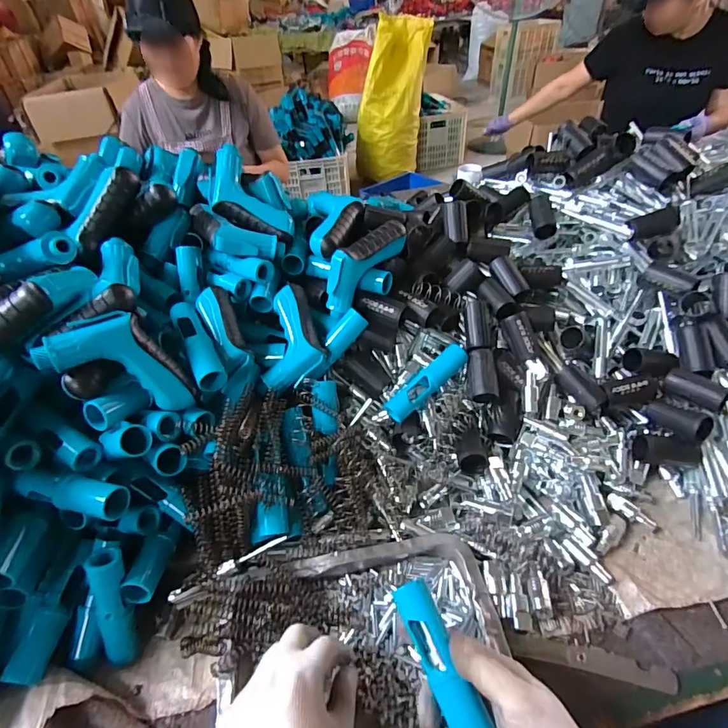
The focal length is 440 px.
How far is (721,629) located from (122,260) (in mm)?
715

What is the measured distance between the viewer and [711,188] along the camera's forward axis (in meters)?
0.654

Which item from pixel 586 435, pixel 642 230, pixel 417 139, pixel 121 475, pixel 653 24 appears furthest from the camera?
pixel 417 139

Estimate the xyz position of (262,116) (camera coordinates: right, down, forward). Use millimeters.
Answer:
(-300, -732, 1291)

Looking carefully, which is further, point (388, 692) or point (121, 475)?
point (121, 475)

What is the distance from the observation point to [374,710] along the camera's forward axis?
0.384 metres

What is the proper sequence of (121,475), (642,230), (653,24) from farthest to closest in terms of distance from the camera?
(653,24), (642,230), (121,475)

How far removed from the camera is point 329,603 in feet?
1.451

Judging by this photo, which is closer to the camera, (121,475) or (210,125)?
(121,475)

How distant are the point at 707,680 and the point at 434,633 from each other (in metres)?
0.267

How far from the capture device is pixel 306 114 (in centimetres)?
227.8

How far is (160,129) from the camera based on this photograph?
1234mm

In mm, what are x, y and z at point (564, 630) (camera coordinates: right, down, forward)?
(194, 258, 423)

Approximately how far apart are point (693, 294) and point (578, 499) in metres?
0.317

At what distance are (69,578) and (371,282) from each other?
446 mm

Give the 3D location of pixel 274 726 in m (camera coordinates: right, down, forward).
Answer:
(-0.062, 0.252, 0.304)

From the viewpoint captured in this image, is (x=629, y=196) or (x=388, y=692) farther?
(x=629, y=196)

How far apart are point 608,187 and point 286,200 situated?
0.509 m

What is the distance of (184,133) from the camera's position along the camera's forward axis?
4.123 ft

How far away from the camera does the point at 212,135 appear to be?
4.202ft

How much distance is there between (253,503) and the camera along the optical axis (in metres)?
0.452

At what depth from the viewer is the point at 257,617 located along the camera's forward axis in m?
0.419

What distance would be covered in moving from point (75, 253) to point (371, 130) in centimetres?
232.0
